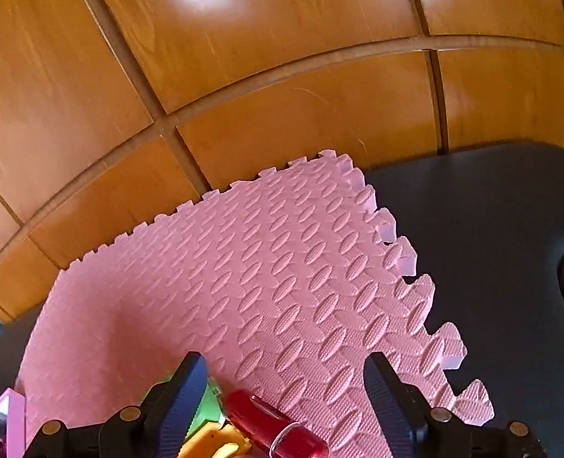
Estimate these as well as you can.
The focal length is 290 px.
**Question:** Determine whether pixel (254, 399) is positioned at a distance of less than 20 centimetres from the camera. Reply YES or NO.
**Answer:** YES.

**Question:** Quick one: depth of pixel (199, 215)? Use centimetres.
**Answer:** 38.9 centimetres.

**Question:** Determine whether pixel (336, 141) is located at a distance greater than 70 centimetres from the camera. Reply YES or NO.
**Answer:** NO.

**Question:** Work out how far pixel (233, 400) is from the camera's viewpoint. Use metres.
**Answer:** 0.153 metres.

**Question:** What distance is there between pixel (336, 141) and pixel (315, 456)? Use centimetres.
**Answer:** 38.3 centimetres.

